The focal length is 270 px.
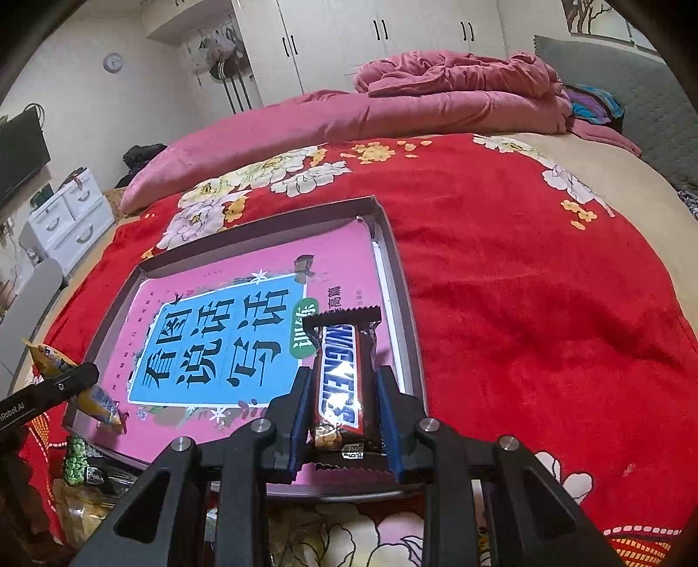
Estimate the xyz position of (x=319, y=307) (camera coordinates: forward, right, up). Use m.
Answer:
(0.191, -0.019, -0.002)

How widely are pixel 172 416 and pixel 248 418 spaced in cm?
6.7

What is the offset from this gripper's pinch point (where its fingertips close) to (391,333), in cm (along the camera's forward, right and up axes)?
(3.2, 2.7, 1.9)

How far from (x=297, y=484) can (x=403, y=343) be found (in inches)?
3.75

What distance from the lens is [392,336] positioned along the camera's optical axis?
0.522 feet

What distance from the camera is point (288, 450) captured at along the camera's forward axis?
0.07m

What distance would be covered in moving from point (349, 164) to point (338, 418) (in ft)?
1.13

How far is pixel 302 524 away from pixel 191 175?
0.67 meters

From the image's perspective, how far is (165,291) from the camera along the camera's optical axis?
0.832 ft

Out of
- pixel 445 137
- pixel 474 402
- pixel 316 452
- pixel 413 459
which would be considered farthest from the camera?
pixel 445 137

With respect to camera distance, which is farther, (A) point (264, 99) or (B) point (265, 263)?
(A) point (264, 99)

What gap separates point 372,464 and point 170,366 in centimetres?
18.0

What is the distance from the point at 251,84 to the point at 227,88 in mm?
293

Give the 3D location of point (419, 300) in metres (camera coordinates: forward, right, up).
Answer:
(0.175, 0.049, 0.003)

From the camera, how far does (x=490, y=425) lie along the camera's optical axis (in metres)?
0.11

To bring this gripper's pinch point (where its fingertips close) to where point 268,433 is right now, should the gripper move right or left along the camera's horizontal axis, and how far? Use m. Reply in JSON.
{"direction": "left", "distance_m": 0.025}

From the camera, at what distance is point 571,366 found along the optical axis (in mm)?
123

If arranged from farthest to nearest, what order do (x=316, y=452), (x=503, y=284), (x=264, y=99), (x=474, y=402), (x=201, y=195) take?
(x=264, y=99) → (x=201, y=195) → (x=503, y=284) → (x=474, y=402) → (x=316, y=452)

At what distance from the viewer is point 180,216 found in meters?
0.37

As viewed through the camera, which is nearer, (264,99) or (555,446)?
(555,446)

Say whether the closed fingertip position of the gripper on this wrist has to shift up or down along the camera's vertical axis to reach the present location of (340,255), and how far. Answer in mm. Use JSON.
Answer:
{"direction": "up", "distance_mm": 78}

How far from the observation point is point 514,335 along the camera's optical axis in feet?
0.47

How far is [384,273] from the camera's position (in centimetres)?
19.4

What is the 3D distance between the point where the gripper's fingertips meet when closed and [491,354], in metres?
0.09

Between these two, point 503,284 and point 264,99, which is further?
point 264,99

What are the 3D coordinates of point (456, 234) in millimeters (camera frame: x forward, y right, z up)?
(201, 91, 58)

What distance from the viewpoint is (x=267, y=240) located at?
0.26 meters
